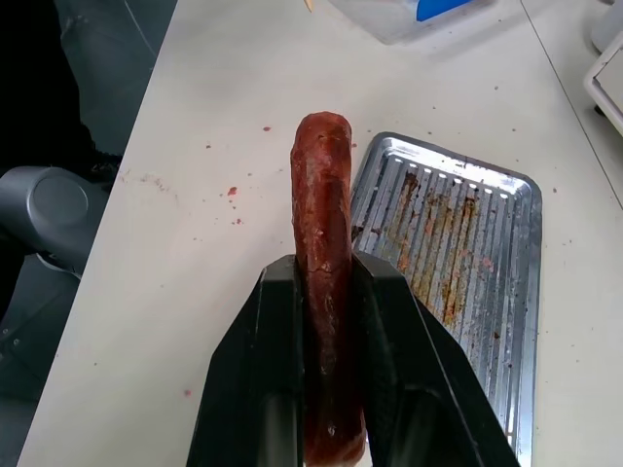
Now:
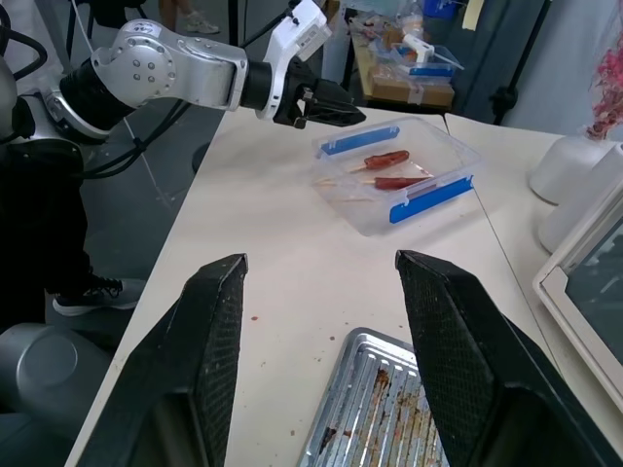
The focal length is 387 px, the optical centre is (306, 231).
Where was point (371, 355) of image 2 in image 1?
[398, 159]
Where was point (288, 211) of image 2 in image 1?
[295, 20]
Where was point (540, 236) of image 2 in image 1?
[592, 38]
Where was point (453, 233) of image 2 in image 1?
[488, 38]
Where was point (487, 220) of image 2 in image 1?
[530, 24]
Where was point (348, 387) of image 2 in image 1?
[373, 189]
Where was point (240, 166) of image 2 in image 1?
out of view
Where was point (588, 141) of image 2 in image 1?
out of view
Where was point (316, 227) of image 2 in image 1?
[329, 35]
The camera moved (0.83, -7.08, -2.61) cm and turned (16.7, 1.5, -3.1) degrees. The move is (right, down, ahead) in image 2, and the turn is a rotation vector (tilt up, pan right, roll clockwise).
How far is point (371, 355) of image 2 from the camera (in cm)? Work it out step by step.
In image 1: (398, 159)
Lens distortion: small
Corrected for the turn = (398, 159) rotated by (-16.7, -1.5, 3.1) degrees = (387, 278)
Parallax in y = 278 - 355 = -77 px
Pixels from centre = 278 - 231 = 47 px
Depth = (focal length × move down - pixels from centre × move ahead) / parallax = (387 × (-7.08) - 47 × (-2.61)) / (-77) = (-2739.96 - (-122.67)) / (-77) = -2617.29 / (-77) = 34.0 cm
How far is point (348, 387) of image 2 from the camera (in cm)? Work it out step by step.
In image 1: (373, 189)
Lens distortion: small
Corrected for the turn = (373, 189) rotated by (-16.7, -1.5, 3.1) degrees = (362, 306)
Parallax in y = 306 - 387 = -81 px
Pixels from centre = 306 - 231 = 75 px
Depth = (focal length × move down - pixels from centre × move ahead) / parallax = (387 × (-7.08) - 75 × (-2.61)) / (-81) = (-2739.96 - (-195.75)) / (-81) = -2544.21 / (-81) = 31.4 cm
